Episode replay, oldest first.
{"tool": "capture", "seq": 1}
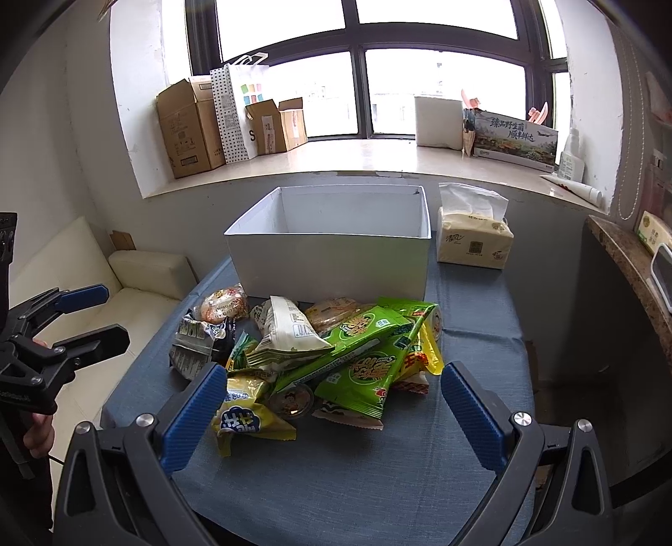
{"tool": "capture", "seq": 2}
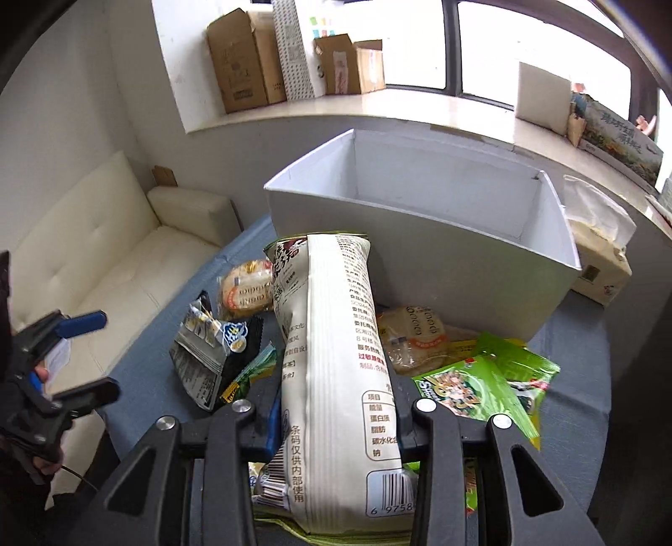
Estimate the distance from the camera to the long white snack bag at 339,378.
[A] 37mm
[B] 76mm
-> [B]
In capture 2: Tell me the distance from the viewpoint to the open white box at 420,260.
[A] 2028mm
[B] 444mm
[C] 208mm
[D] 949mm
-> [C]
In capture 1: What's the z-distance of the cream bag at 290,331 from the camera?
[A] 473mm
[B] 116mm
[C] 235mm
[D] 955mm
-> [C]
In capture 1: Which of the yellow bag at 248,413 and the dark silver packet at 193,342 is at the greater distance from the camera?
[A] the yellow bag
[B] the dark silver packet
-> [B]
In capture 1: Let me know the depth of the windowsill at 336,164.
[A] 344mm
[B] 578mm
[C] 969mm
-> [B]
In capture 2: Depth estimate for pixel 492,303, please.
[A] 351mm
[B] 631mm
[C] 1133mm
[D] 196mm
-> [D]
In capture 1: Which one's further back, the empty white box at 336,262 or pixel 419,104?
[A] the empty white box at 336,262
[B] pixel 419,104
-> [B]
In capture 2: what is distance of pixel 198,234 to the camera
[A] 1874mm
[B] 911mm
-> [B]
